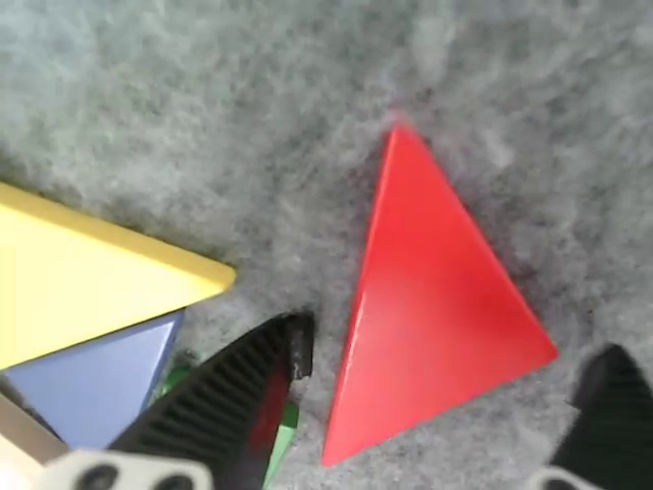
In this picture, how far from the camera is the point at [422, 250], in centimetres?
9.9 centimeters.
In this picture, how far from the camera is the point at [410, 399], in centimetres?
11.8 centimeters.
In this picture, how far from the camera is the point at [553, 173], in centimetres?
9.6 centimeters.
In this picture, how far from the camera is the point at [49, 274], in centimetres?
10.2 centimeters.
